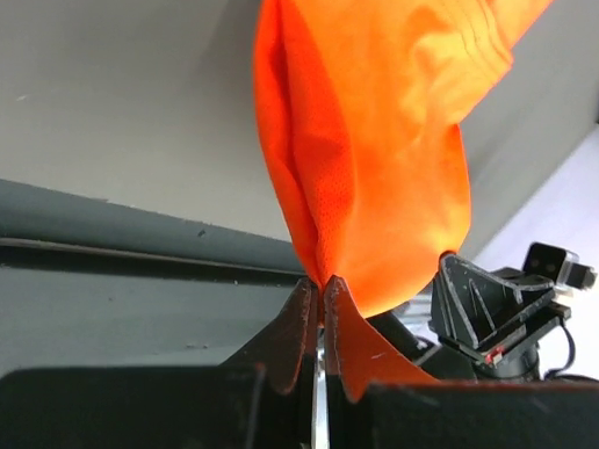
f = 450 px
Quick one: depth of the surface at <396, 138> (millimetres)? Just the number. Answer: 229
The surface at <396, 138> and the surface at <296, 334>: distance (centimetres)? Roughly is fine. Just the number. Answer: 16
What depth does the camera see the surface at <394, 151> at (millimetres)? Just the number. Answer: 229
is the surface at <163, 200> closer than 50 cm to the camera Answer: yes
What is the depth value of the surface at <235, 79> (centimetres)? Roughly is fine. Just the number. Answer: 20
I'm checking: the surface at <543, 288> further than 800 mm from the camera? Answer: no
